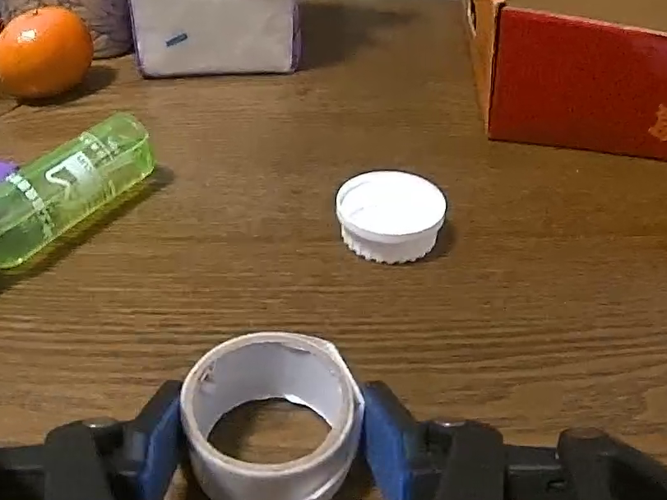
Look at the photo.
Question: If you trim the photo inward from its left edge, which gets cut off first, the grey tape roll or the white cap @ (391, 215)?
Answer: the grey tape roll

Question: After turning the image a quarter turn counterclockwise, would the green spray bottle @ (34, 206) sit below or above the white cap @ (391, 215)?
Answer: below

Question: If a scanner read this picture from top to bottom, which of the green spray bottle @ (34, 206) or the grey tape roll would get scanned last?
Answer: the grey tape roll

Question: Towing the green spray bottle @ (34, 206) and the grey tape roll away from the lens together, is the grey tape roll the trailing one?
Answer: yes

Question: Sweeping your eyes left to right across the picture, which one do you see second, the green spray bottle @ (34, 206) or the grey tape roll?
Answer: the grey tape roll

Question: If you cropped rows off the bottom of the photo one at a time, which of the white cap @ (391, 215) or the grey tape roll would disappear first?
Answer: the grey tape roll

